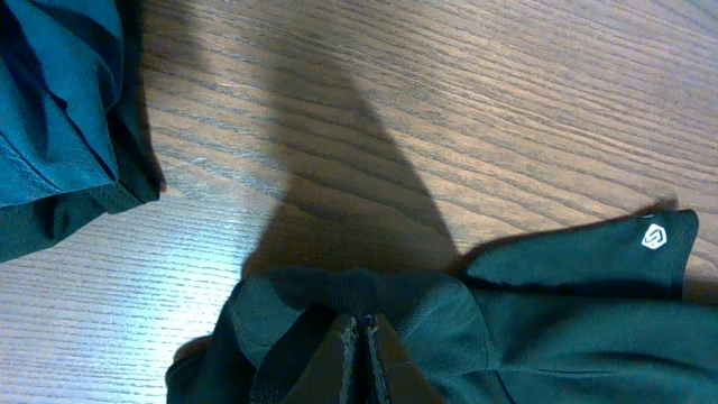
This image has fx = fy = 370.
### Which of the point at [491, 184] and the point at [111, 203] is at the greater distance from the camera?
The point at [491, 184].

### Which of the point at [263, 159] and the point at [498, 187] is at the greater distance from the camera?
The point at [498, 187].

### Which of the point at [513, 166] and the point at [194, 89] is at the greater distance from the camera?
The point at [513, 166].

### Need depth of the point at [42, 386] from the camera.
8.0 in.

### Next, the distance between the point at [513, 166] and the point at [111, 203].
9.7 in.

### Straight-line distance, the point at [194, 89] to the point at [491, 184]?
7.8 in.

